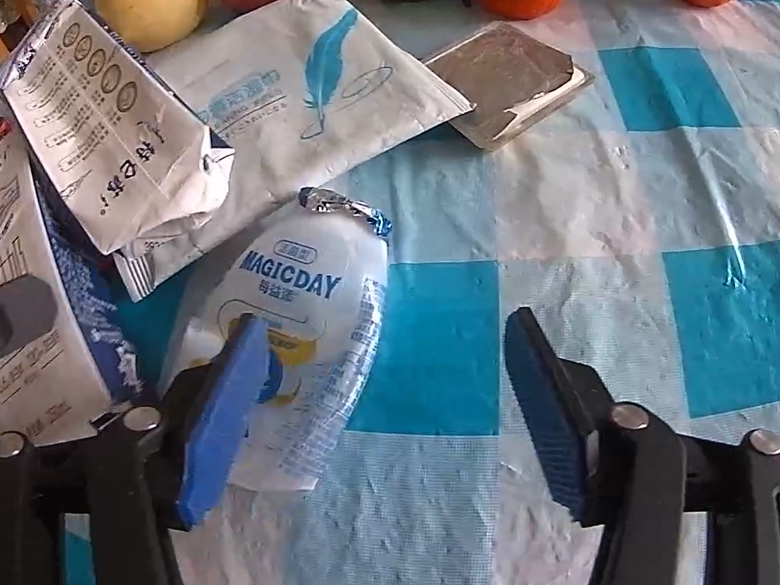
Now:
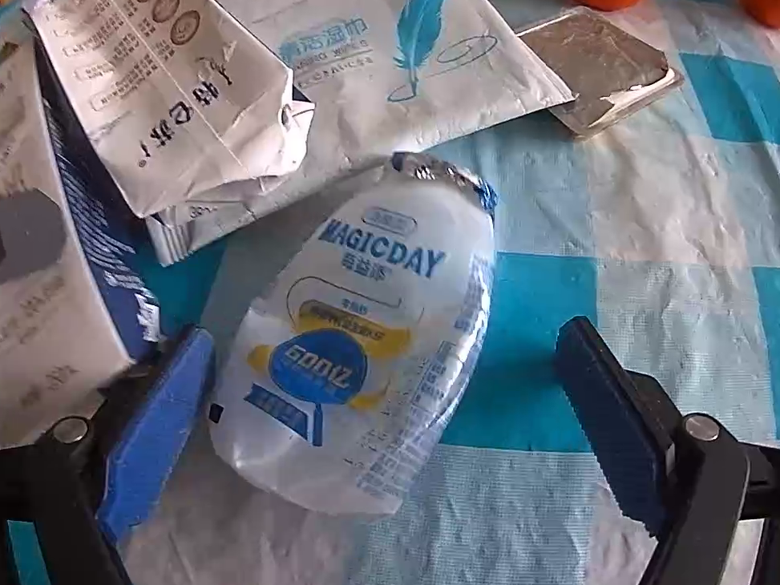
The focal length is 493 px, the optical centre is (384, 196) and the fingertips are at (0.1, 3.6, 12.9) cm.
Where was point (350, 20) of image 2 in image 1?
[265, 72]
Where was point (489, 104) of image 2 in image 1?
[388, 129]
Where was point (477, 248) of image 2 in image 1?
[368, 271]
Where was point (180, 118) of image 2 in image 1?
[128, 173]
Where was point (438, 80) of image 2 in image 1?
[341, 114]
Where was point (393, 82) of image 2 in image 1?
[304, 122]
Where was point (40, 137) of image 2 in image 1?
[33, 210]
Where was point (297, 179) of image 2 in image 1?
[230, 214]
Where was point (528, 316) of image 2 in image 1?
[433, 320]
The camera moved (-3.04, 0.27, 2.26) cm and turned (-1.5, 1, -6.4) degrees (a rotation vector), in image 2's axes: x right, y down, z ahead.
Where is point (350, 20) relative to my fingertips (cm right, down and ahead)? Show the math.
Match in image 1: (265, 72)
Lens distortion: small
Corrected for the turn = (265, 72) rotated by (1.5, -1, 6.4) degrees = (270, 44)
Disparity in x = 270 - 350 = -80 px
Pixels from centre = 270 - 384 = -114 px
Depth = (focal length · move right - pixels from centre · move ahead) / disparity = (493 · (-3.04) - (-114) · 2.26) / (-80) = (-1498.72 - (-257.64)) / (-80) = -1241.08 / (-80) = 15.5 cm
Right of the camera ≈ -1.1 cm
Down from the camera ≈ -5.8 cm
From the fingertips = (right, down, depth) - fingertips = (-1.1, -5.8, 15.5) - (0.1, 3.6, 12.9) = (-1.2, -9.4, 2.6) cm
Is that point where the fingertips would close? no
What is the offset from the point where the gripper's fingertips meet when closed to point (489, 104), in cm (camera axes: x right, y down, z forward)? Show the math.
Match in image 1: (388, 129)
Lens distortion: small
Corrected for the turn = (388, 129) rotated by (1.5, -1, 6.4) degrees = (388, 116)
Disparity in x = 388 - 489 = -101 px
Pixels from centre = 388 - 384 = 4 px
Depth = (focal length · move right - pixels from centre · move ahead) / disparity = (493 · (-3.04) - 4 · 2.26) / (-101) = (-1498.72 - 9.04) / (-101) = -1507.76 / (-101) = 14.9 cm
Right of the camera = (x - centre x) · depth / focal length = (489 - 384) · 14.9 / 493 = 3.2 cm
Down from the camera = (y - centre y) · depth / focal length = (104 - 196) · 14.9 / 493 = -2.8 cm
From the fingertips = (right, down, depth) - fingertips = (3.2, -2.8, 14.9) - (0.1, 3.6, 12.9) = (3.1, -6.4, 2.0) cm
Is that point where the fingertips would close? no
